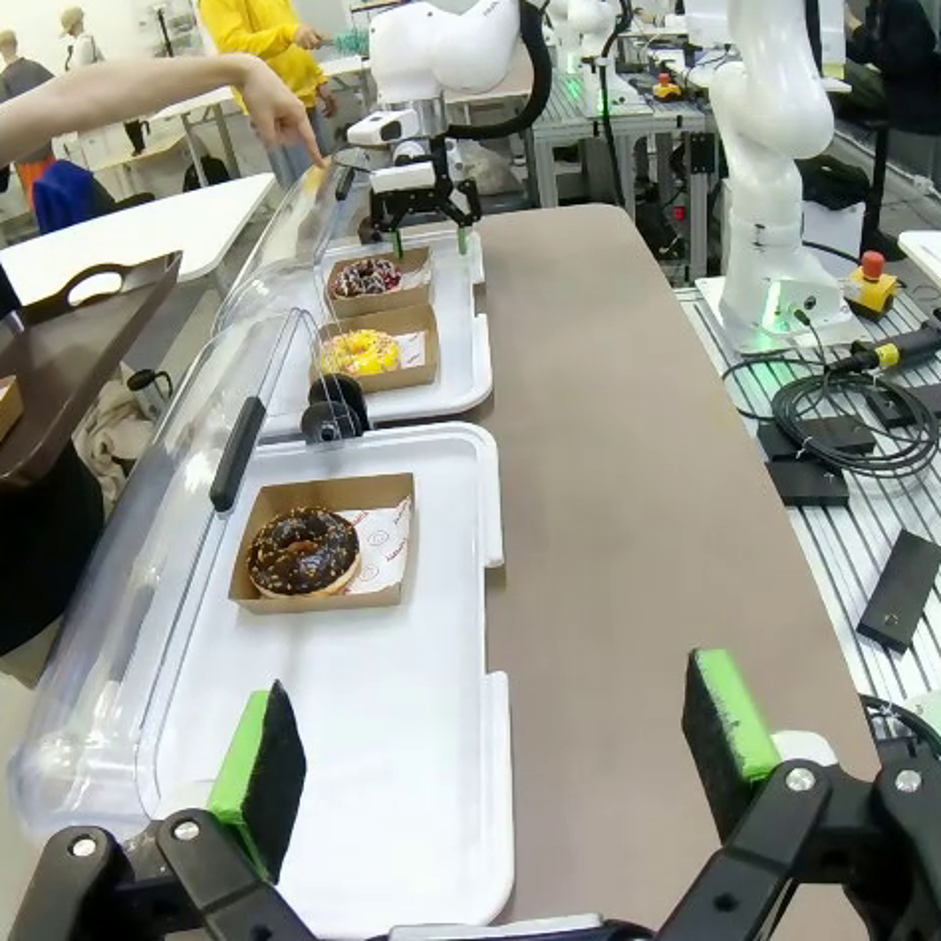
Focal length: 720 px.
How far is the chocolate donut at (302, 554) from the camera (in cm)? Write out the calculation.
Physical span: about 9.2 cm
Edges: (249, 552), (358, 552)
Span in the image = 358 - 249 = 109 px
Depth = focal length * physical span / span in the image = 720 * 9.2 / 109 = 60.8 cm
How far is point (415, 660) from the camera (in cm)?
50.5
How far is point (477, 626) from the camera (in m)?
0.509
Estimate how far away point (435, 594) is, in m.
0.546
